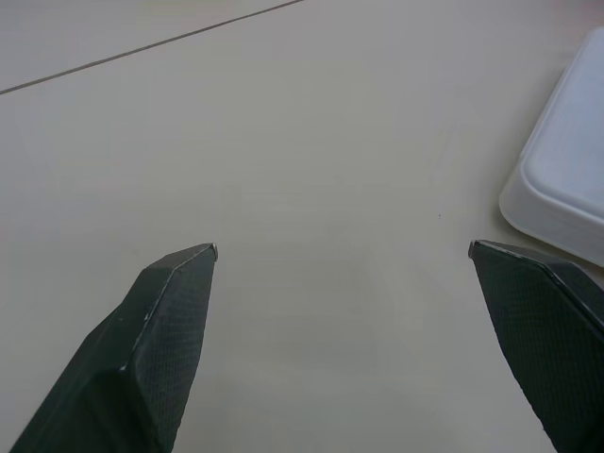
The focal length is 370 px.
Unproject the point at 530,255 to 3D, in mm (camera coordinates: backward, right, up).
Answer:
(-80, 50, -6)

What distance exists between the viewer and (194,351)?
8.0 cm

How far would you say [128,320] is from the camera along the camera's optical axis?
0.061m

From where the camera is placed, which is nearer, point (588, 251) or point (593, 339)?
point (593, 339)

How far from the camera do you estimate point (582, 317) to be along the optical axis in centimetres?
6.1

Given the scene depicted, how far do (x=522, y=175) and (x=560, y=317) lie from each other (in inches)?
4.74

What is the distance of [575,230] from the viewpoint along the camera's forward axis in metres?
0.155

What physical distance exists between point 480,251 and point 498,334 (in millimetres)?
21

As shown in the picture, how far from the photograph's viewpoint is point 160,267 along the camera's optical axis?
2.93 inches

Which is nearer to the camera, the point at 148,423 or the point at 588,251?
the point at 148,423

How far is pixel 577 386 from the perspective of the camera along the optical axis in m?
0.062

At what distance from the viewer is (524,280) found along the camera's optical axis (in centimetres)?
7.6

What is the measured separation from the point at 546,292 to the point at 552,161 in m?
0.126

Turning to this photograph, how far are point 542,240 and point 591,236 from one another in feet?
0.062

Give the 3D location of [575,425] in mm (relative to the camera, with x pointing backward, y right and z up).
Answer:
(-63, 46, -34)

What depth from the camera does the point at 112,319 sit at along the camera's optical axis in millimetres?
62

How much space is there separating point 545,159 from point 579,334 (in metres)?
0.133

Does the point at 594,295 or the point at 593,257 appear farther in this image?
the point at 593,257

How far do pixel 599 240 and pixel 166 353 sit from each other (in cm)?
17.1

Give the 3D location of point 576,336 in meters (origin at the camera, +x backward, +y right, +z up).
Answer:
(-0.062, 0.046, -0.018)

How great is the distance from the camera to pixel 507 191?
0.568 ft
